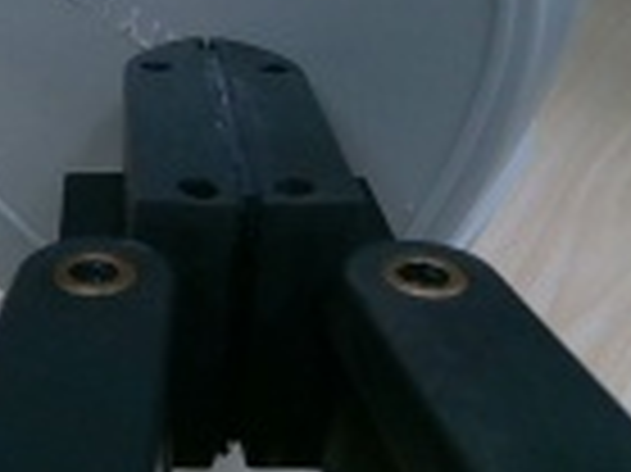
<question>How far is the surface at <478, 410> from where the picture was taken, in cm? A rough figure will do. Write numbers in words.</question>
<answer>Seven centimetres</answer>
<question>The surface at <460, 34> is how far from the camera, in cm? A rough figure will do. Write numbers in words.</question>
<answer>Ten centimetres</answer>
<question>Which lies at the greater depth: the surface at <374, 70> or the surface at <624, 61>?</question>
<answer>The surface at <624, 61></answer>
